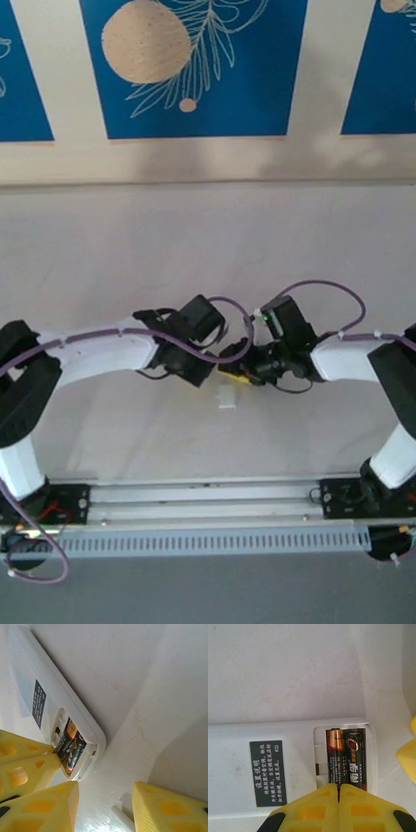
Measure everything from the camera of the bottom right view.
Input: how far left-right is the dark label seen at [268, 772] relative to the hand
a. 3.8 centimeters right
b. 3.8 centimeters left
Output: b
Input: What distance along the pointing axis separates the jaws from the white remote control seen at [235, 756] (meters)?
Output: 0.006 meters.
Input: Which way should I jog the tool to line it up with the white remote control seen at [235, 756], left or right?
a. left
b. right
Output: a
